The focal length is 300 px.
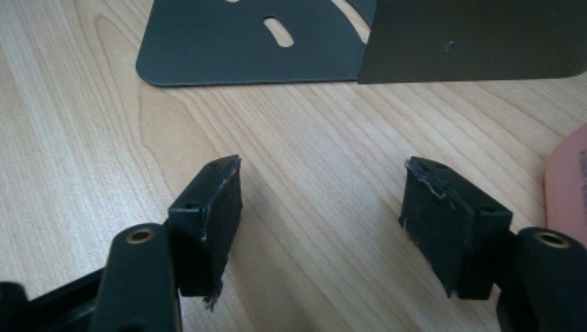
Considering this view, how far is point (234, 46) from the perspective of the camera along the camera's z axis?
5.63 inches

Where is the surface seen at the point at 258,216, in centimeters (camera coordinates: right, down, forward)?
(-1.2, 1.7, 10.5)

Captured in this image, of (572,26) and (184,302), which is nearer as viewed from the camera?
(184,302)

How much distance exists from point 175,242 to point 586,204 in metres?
0.110

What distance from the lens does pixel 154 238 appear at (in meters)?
0.064

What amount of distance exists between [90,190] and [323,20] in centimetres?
13.0

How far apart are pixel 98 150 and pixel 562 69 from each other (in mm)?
200

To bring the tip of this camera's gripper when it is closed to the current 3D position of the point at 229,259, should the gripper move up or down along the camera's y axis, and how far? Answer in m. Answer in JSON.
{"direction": "down", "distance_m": 0.022}

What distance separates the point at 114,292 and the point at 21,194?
92mm

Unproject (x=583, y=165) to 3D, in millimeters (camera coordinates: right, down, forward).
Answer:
(86, 0, 88)

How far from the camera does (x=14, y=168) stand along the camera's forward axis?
0.376 feet

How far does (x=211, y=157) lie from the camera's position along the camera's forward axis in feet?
0.382

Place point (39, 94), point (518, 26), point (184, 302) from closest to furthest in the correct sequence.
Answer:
point (184, 302) → point (518, 26) → point (39, 94)

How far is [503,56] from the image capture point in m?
0.123

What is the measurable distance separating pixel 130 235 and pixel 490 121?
0.137 meters

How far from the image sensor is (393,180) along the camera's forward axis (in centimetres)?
11.2

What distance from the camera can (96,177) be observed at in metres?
0.112

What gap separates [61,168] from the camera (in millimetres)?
114

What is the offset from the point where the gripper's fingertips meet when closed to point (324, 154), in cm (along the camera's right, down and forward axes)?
(0.4, -1.3, 0.5)

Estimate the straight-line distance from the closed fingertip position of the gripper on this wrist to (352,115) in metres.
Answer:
0.036

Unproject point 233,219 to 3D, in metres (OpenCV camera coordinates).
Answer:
(-0.017, 0.015, 0.088)

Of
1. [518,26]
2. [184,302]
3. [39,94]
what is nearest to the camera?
[184,302]

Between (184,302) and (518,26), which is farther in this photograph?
(518,26)

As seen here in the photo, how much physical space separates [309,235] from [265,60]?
83mm

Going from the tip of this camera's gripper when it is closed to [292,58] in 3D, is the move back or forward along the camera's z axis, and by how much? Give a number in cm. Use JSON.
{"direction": "forward", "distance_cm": 2.7}

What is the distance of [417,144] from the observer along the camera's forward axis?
119 mm

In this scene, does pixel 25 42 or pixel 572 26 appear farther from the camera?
pixel 25 42
